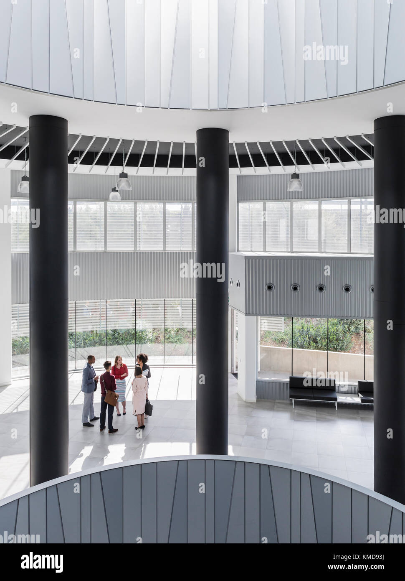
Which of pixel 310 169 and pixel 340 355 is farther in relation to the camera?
pixel 340 355

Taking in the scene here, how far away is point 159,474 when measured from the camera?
5824 mm

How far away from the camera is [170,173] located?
1302cm

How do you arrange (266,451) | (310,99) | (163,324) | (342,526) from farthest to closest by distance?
(163,324) > (266,451) > (310,99) > (342,526)

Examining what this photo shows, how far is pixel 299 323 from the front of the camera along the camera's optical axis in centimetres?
1530

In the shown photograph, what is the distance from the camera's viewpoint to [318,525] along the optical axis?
17.5 ft

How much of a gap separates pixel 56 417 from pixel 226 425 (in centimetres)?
306

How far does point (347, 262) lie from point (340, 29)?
22.9 feet

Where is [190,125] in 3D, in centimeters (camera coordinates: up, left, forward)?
(293, 22, 766)

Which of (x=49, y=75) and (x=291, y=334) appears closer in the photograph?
(x=49, y=75)

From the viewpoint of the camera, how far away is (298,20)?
6.28 meters

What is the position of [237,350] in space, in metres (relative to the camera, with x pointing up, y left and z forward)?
(-2.37, -1.38, 17.08)

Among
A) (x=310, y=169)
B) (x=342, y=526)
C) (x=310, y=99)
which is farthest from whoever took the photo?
(x=310, y=169)

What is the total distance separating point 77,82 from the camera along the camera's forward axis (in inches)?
246

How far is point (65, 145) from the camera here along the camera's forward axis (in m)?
7.47

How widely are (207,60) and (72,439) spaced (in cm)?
922

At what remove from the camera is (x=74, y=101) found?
253 inches

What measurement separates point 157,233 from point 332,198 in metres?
6.69

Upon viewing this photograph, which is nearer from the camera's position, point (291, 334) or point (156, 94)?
point (156, 94)

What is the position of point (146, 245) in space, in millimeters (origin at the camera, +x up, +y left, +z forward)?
(1780, 2190, 16969)

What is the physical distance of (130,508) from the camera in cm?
570

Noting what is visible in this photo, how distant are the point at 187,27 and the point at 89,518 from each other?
7.02 metres

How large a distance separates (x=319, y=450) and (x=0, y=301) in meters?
11.3
